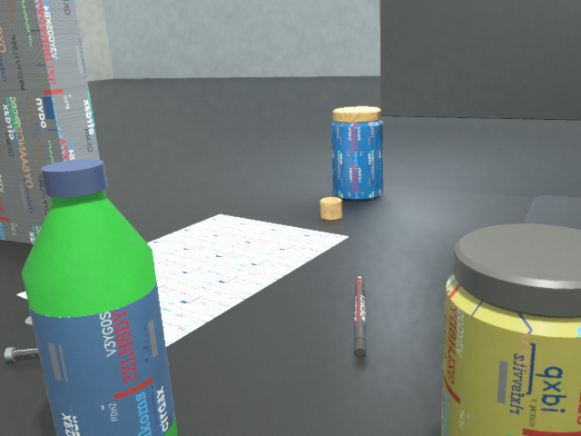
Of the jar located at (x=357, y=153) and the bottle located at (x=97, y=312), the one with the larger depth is the jar.
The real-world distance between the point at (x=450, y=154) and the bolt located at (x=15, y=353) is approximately 88.2cm.
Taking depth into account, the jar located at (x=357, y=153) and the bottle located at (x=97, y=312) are 56.2cm apart.
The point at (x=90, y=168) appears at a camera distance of 28.6cm.
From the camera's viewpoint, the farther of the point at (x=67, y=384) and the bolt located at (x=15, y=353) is the bolt located at (x=15, y=353).
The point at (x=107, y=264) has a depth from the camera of 28.6cm.
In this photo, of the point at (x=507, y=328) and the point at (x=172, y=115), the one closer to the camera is the point at (x=507, y=328).
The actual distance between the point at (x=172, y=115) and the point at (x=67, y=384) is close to 175.1cm.
